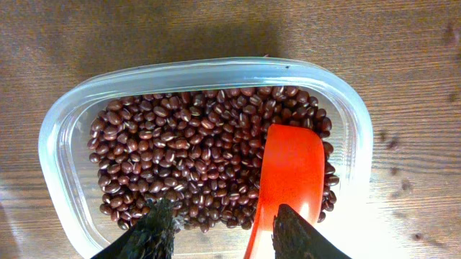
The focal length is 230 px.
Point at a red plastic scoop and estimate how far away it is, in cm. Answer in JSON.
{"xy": [293, 159], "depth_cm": 11.3}
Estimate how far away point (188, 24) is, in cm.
16.2
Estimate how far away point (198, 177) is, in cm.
14.3
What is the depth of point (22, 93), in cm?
17.6
